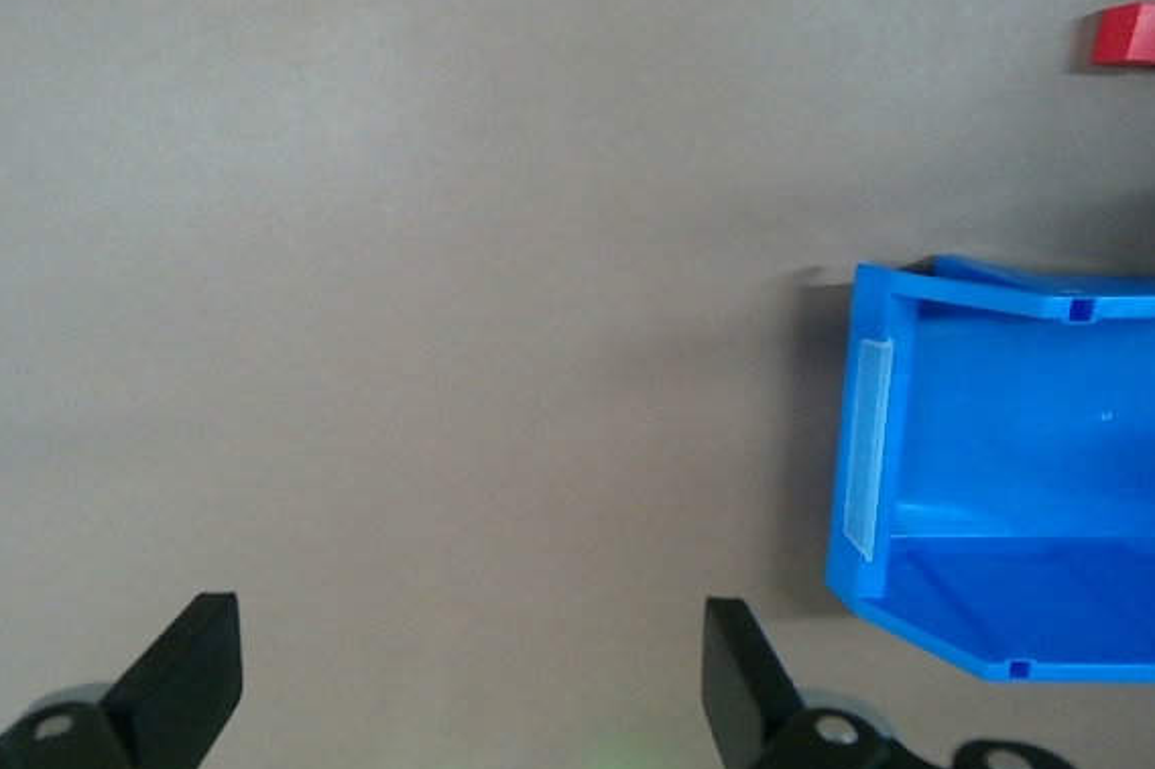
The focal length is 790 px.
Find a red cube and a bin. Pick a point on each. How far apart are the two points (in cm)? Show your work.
Red cube: pixel (1131, 35), depth ≈ 47.3 cm
Bin: pixel (1007, 464), depth ≈ 57.2 cm
Difference in the image plane ≈ 27.5 cm
Depth difference = 57.2 - 47.3 = 9.9 cm
Straight-line distance = √(difference in the image plane² + depth difference²) = √(27.5² + 9.9²) = 29.2 cm
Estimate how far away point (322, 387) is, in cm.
57.8
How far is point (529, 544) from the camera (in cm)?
60.2
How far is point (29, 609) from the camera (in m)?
0.63
